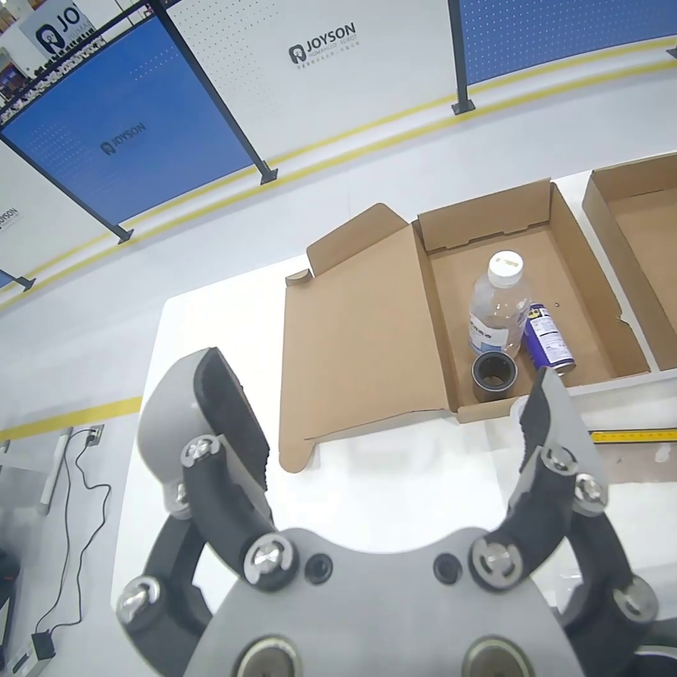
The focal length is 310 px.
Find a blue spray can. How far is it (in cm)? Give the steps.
Position in the image: (550, 340)
Endpoints: (527, 349), (559, 332)
Span in pixels = √((559 - 527)² + (349 - 332)²) = 36 px
Physical span ≈ 4.3 cm
Distance from the camera = focal length × physical span / span in pixels = 310 × 4.3 / 36 = 37.0 cm
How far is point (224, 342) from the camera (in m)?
0.59
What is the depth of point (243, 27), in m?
1.56
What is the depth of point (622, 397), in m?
0.36
